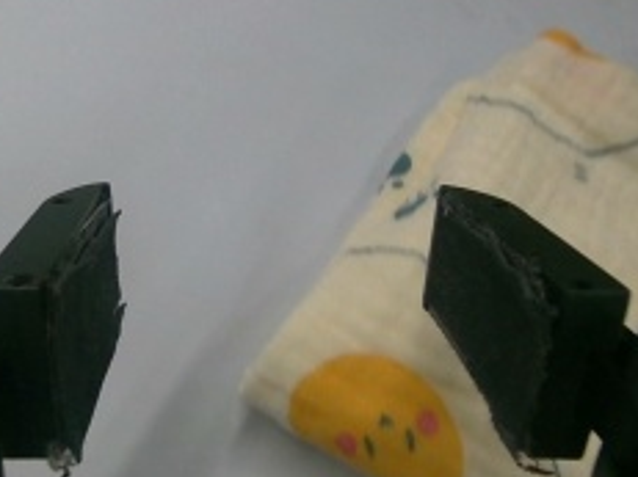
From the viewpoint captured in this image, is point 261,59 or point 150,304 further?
point 261,59

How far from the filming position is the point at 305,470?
14.2 centimetres

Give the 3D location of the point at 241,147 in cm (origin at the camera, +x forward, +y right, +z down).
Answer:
(19.3, -2.6, -3.0)

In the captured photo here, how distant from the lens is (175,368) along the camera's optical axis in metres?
0.151

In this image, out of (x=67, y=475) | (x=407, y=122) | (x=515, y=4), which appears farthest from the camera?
(x=515, y=4)

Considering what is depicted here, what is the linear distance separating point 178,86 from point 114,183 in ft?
0.151

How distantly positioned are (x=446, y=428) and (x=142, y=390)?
73mm

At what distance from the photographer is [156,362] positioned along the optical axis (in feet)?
0.495

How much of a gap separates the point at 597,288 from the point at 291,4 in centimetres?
18.9

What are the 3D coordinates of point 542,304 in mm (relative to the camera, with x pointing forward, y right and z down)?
(82, 29, 9)

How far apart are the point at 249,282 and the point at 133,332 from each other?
0.035 m

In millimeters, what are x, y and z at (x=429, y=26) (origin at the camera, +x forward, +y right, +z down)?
(238, 41, -81)

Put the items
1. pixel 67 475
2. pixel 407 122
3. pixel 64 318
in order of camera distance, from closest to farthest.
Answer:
pixel 64 318 → pixel 67 475 → pixel 407 122

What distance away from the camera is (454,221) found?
10.6 centimetres

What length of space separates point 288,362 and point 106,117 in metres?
0.109

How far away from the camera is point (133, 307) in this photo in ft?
0.518

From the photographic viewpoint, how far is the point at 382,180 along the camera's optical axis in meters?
0.194

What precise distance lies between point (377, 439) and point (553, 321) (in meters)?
0.062

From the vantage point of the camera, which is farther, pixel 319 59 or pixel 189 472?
pixel 319 59

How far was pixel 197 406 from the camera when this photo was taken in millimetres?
146

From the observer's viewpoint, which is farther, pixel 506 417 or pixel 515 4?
pixel 515 4

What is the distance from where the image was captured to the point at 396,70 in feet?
0.728

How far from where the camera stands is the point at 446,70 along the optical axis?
8.86 inches
